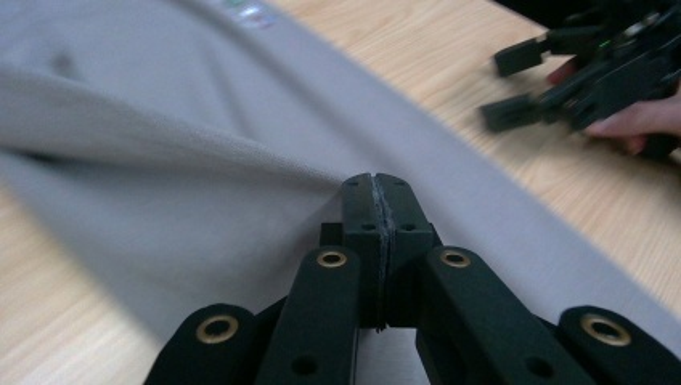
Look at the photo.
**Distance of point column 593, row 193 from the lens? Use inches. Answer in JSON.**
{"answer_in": 10.1}

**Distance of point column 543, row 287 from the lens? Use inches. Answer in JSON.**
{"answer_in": 8.2}

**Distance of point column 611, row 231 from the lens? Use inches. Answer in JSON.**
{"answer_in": 9.4}

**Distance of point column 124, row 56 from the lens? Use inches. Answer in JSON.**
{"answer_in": 11.5}

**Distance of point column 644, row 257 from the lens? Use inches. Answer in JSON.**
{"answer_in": 9.0}

